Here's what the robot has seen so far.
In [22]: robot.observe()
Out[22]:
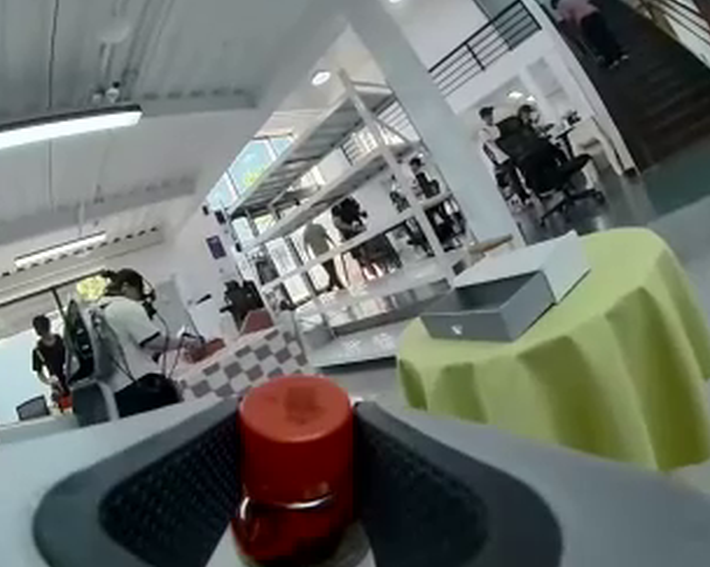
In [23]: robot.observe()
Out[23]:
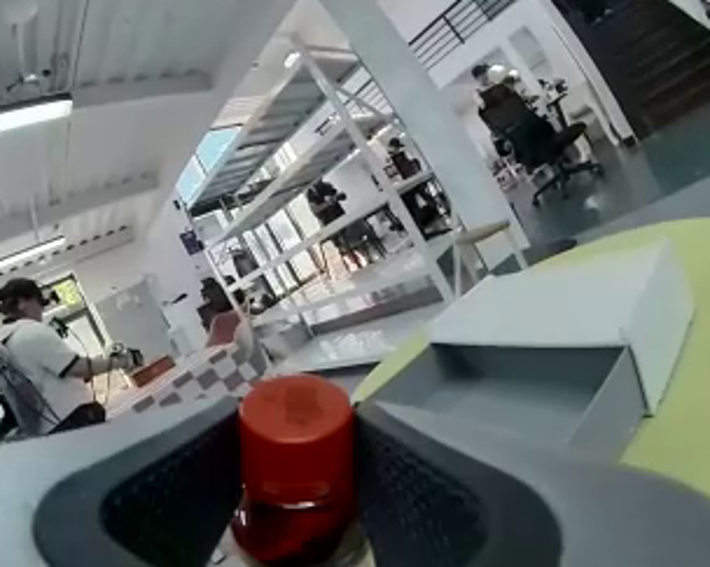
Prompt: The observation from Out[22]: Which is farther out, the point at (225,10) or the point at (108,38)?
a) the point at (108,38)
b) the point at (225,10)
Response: b

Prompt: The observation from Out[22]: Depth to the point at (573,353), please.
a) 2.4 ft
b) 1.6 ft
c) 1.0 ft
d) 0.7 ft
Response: b

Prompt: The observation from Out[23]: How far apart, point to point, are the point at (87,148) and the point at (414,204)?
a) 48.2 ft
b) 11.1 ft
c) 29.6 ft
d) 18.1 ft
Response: b

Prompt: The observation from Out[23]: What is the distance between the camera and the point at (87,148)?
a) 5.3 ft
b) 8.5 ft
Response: b

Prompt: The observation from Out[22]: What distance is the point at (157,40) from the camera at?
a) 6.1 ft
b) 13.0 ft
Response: a

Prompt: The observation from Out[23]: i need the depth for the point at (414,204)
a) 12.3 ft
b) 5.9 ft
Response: a

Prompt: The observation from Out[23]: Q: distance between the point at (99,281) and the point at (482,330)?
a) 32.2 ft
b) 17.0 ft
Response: b

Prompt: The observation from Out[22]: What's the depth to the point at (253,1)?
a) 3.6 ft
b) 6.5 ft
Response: b

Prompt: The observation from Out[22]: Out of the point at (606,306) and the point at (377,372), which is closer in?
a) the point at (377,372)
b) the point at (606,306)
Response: b

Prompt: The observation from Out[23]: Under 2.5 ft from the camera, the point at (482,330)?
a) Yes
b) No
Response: a

